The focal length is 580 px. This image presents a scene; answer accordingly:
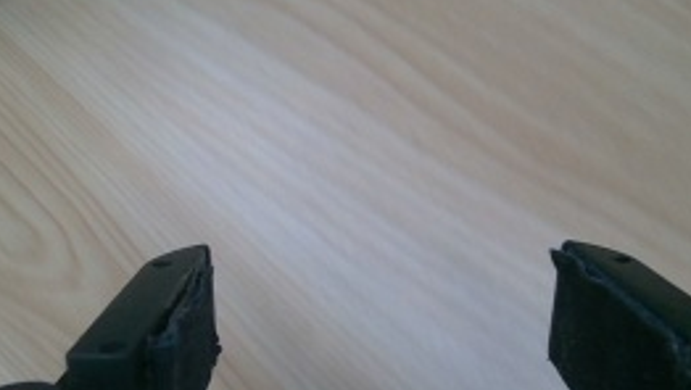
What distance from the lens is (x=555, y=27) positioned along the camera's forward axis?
0.724 feet

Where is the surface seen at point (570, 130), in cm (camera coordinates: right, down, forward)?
(7.5, -2.1, 19.3)

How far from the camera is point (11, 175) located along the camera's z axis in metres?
0.168

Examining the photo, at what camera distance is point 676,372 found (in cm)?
6.6

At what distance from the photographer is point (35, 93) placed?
0.607 ft

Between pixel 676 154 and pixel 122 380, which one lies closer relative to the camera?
pixel 122 380

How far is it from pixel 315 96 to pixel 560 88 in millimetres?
85

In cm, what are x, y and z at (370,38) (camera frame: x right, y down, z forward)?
(0.9, -5.6, 21.0)

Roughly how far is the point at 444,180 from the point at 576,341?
3.65 inches

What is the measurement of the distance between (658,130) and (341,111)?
10.7 cm

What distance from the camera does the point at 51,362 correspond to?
13.9 cm

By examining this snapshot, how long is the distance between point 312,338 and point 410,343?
2.6 centimetres

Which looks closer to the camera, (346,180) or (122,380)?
(122,380)

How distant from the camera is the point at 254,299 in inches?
5.99

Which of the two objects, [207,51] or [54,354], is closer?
[54,354]

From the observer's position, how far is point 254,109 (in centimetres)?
18.8

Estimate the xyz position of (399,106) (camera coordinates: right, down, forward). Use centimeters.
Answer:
(1.8, -2.9, 19.3)

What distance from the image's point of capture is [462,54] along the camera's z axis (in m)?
0.209

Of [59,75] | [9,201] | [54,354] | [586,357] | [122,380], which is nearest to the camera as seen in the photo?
[122,380]

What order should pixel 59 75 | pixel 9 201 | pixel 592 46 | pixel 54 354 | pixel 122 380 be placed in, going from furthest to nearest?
pixel 592 46
pixel 59 75
pixel 9 201
pixel 54 354
pixel 122 380

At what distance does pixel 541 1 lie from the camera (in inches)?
8.99
